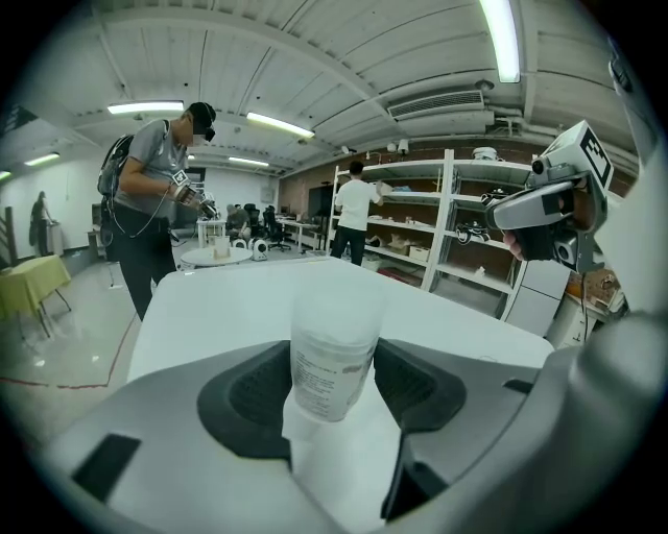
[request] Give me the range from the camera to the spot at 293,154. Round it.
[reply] 4.6 metres.
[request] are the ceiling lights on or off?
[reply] the ceiling lights are on.
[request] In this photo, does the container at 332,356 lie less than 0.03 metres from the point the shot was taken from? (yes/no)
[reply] No.
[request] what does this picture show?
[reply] it's a wide fisheye view of a gripper around a clear plastic cup at a white table, with people and shelves in the room behind.
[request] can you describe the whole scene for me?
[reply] a gripper is holding a translucent plastic cup with printed text over a white table, seen through a fisheye lens. behind it is a big workshop-like room with white shelves, a few people and a small table with a yellow-green cloth. one person on the left wears a backpack and some kind of headgear while holding a device.
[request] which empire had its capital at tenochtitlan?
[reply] the aztec empire
